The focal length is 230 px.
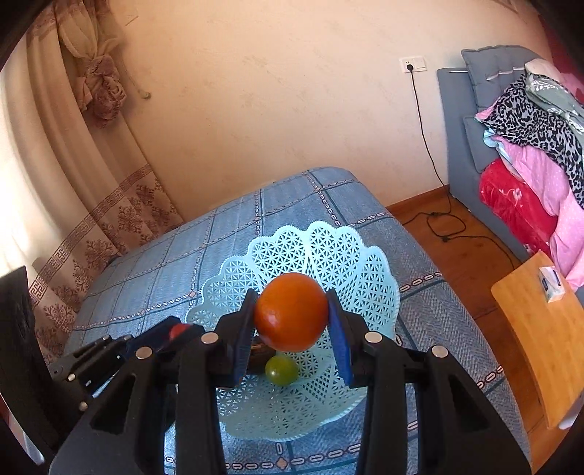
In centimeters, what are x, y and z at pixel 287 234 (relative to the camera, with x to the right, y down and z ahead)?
(-0.3, -0.6, 26.1)

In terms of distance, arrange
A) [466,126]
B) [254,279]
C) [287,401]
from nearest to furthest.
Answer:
[287,401] → [254,279] → [466,126]

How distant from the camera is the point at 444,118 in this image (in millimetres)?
991

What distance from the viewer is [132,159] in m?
0.92

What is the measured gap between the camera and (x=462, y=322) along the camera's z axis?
0.504ft

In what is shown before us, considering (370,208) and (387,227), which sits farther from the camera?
(370,208)

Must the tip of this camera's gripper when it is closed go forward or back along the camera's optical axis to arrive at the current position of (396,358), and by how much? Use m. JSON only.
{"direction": "back", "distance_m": 0.066}

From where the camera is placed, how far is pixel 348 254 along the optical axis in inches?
8.52

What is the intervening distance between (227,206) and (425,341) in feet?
1.66

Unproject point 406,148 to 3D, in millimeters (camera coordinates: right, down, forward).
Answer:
(689, -538, 1119)

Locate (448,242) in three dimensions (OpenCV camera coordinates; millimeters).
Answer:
(906, 12, 1044)

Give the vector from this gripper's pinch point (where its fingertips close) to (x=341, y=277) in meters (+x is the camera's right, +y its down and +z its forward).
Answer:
(0.052, 0.003, 0.096)

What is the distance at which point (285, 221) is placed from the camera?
0.37 metres

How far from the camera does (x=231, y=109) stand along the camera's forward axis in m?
0.94

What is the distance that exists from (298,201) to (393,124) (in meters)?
1.01

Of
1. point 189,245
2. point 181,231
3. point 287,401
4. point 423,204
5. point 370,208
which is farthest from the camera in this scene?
point 423,204

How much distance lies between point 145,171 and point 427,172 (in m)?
1.70

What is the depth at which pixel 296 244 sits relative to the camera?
0.26 m

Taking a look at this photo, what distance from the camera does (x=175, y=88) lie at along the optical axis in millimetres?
815

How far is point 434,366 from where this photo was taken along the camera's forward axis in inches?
2.21

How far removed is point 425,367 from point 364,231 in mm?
247

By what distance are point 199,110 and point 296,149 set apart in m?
0.55

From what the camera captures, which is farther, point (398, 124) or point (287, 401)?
point (398, 124)

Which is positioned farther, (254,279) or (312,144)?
(312,144)

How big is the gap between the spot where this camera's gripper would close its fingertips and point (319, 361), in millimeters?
95

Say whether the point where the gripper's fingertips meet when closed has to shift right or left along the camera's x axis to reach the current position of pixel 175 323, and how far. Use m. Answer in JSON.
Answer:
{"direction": "left", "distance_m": 0.096}

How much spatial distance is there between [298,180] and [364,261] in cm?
34.8
